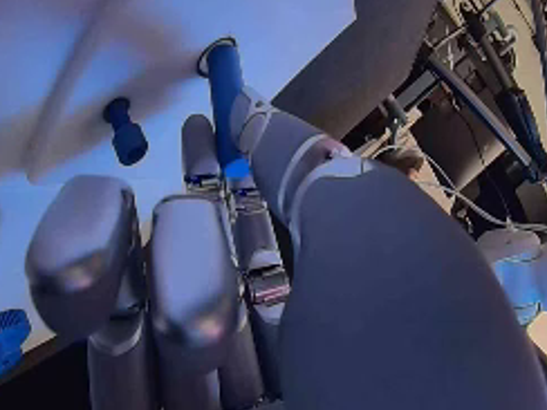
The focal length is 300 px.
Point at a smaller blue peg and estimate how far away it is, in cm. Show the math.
Pixel: (124, 128)
Edge pixels: (115, 99), (136, 162)
Apparent size = sqrt((136 - 115)^2 + (162 - 99)^2) = 66 px
Actual size ≈ 2.4 cm
Depth = focal length * actual size / apparent size = 300 * 2.4 / 66 = 10.9 cm
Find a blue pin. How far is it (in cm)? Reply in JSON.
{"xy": [225, 92], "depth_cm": 12.2}
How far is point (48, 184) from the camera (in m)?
0.10
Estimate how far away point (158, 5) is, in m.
0.09
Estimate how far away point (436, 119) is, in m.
1.41
